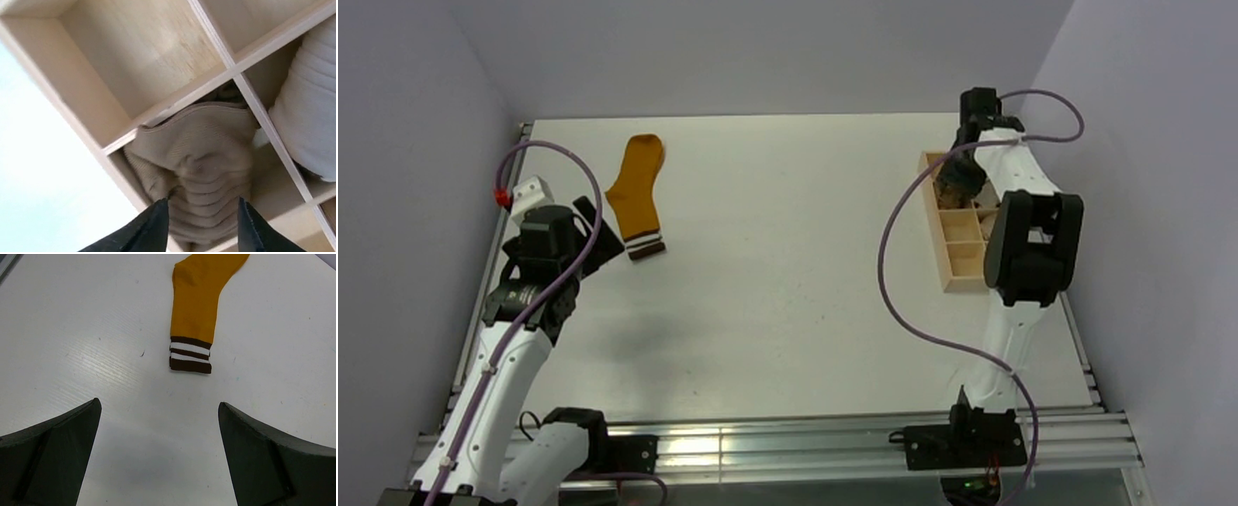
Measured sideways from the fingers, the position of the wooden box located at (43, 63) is 7.2cm to the left.
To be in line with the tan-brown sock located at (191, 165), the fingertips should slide 0.6cm to the left.
